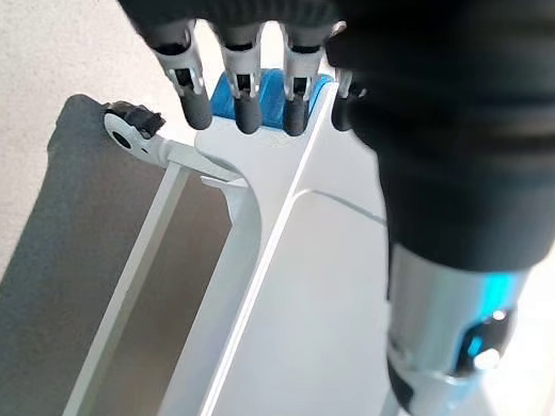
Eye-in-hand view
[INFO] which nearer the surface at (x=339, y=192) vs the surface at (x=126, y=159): the surface at (x=339, y=192)
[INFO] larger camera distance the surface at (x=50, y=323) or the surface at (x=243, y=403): the surface at (x=50, y=323)
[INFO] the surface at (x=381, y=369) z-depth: 198 mm
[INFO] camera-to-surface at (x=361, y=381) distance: 200 mm
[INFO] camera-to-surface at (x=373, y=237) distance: 228 mm
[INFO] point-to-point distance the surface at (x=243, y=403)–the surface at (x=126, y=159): 578 mm
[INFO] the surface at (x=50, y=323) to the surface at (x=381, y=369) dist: 660 mm
